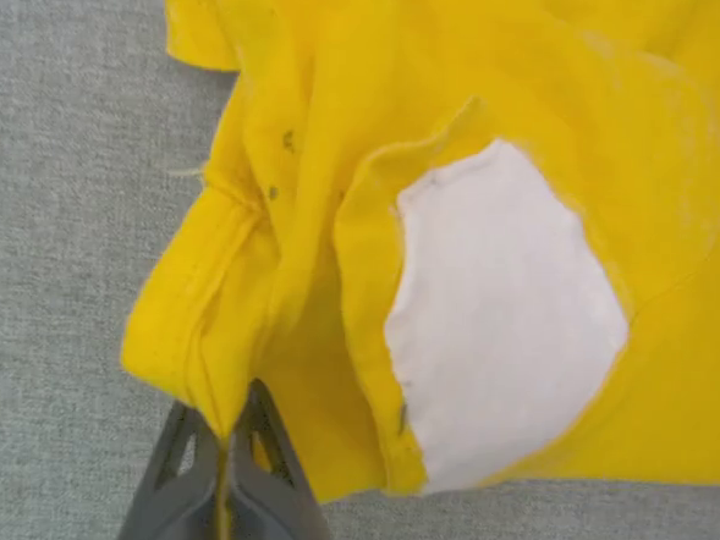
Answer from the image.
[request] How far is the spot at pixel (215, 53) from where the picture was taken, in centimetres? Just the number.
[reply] 13.5
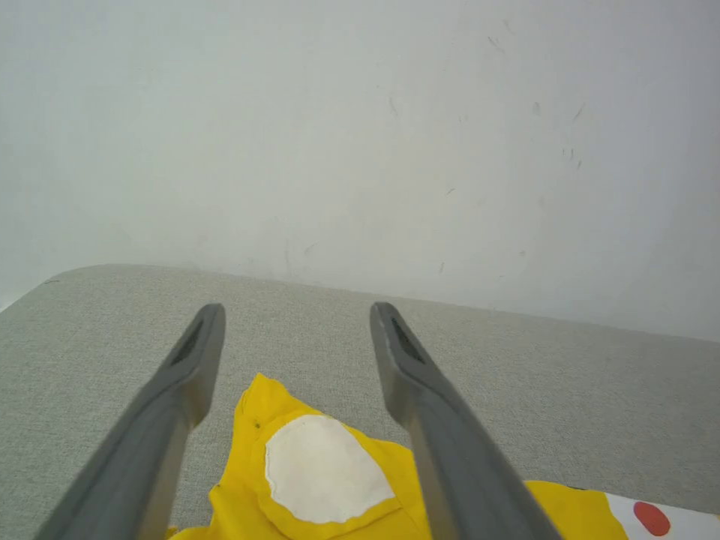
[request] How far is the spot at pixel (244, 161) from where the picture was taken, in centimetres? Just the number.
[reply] 53.2
